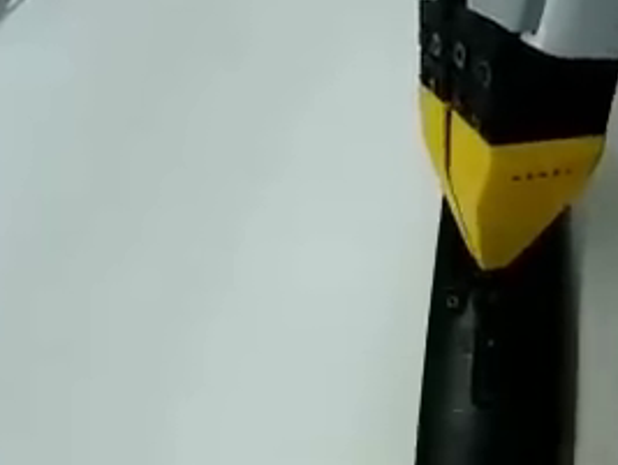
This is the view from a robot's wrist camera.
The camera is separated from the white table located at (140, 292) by 19 centimetres.
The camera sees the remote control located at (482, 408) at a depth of 11 centimetres.
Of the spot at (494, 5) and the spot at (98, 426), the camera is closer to the spot at (494, 5).
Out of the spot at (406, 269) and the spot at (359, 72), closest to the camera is the spot at (406, 269).
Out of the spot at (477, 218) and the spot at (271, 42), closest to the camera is the spot at (477, 218).
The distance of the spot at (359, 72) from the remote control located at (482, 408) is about 15 centimetres.
